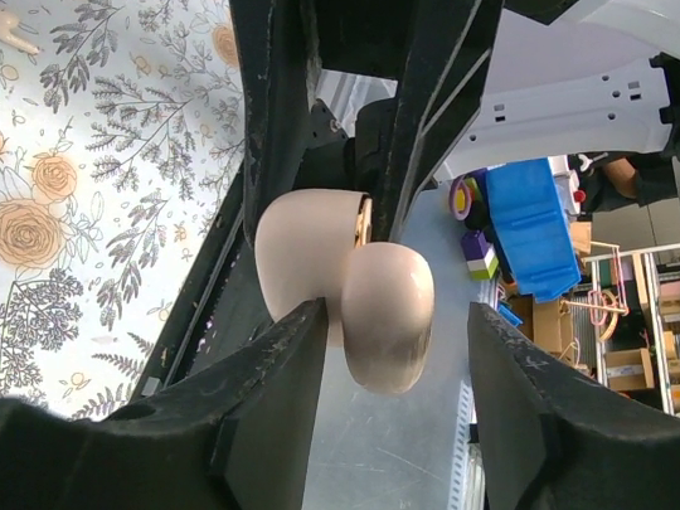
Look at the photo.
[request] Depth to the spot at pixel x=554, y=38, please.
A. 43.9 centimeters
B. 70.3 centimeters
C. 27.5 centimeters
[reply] B.
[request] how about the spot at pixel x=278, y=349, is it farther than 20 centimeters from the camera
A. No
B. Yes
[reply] A.
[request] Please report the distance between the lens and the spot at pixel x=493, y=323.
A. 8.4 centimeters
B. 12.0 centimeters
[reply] B.
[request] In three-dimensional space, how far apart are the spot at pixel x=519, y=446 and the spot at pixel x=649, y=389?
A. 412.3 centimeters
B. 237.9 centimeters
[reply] A.
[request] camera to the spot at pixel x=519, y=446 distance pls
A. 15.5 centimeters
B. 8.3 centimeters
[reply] B.
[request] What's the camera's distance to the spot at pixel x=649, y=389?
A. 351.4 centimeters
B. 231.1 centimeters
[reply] A.
